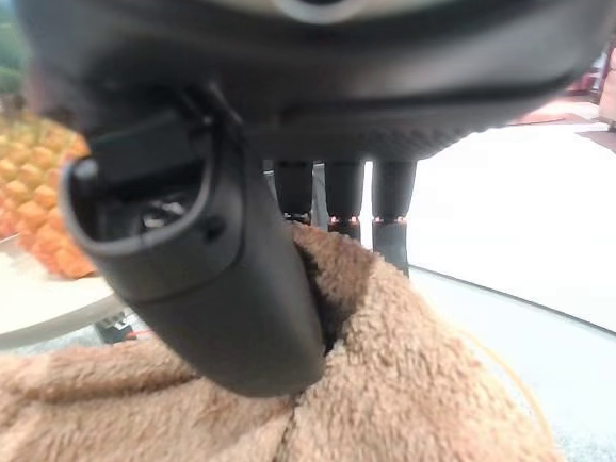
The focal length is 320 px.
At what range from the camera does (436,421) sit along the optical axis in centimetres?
8.0

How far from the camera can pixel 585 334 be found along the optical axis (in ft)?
0.542

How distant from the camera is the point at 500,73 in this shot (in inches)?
2.09

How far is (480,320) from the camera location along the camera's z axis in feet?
0.617

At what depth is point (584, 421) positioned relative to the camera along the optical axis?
0.422 feet

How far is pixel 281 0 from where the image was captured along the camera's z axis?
4.5 centimetres

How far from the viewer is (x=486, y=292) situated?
0.210 metres

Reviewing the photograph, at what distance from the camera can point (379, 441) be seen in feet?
0.267

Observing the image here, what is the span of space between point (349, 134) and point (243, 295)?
4.0 centimetres

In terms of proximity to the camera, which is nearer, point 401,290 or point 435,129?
point 435,129

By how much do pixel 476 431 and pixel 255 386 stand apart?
56 mm

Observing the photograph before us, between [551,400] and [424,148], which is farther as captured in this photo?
[551,400]

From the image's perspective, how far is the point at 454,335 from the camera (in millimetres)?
89

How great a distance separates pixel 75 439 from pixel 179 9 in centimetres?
10.9

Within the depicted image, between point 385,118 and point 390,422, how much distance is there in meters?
0.074

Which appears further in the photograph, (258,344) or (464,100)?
(258,344)

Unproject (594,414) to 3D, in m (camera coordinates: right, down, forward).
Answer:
(0.121, 0.077, 0.130)

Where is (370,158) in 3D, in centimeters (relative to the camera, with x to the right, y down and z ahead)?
(1.6, -1.9, 8.3)

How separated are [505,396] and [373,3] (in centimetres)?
9.4

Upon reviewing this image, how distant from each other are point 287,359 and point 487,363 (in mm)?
129

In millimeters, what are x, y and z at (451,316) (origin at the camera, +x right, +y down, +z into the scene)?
(88, 53, 195)

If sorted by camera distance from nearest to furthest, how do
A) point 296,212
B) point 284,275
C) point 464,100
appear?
point 464,100 < point 284,275 < point 296,212

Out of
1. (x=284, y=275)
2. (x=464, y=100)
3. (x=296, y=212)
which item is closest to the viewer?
(x=464, y=100)
